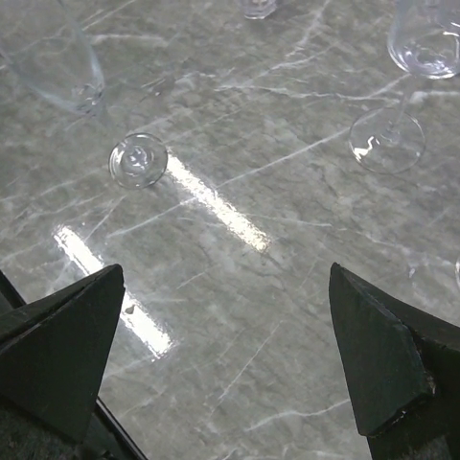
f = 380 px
Question: Estimate the straight-line distance from the gripper tips to the short faceted tumbler near column 442, row 38.
Options: 363 mm | 223 mm
Answer: 223 mm

